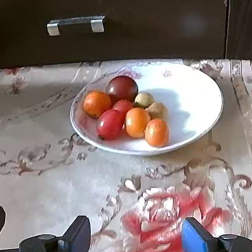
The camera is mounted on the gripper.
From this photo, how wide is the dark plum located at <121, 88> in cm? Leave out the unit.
4.1

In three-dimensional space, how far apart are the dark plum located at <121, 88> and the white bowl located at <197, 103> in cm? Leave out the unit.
9.6

